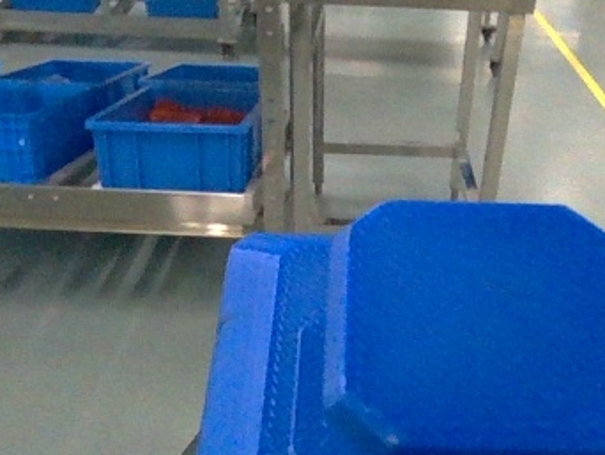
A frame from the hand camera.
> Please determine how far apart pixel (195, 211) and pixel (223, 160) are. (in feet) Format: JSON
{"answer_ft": 0.4}
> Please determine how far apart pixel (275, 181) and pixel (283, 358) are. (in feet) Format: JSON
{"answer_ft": 5.5}
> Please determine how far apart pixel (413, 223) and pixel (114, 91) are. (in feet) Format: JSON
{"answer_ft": 7.3}
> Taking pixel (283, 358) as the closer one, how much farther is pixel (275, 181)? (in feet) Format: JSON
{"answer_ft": 5.5}
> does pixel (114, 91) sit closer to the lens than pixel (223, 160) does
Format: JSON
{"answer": false}
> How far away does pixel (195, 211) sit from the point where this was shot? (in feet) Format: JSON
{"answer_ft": 5.4}
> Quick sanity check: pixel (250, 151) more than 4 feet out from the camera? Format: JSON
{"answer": true}
